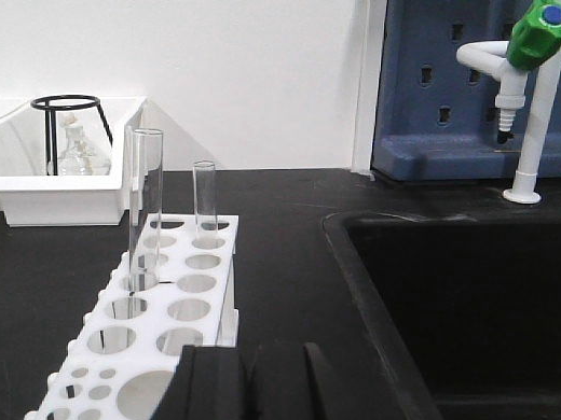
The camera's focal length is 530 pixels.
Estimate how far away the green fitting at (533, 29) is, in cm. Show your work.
True size ≈ 3.8 cm
Opposite edges: (520, 19), (558, 48)
Size in the image = √((558 - 520)² + (48 - 19)²) = 48 px
Distance from the camera = focal length · true size / size in the image = 530 · 3.8 / 48 = 42.0 cm
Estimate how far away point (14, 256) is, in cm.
56.0
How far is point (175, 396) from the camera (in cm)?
9.6
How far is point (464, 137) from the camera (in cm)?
78.2
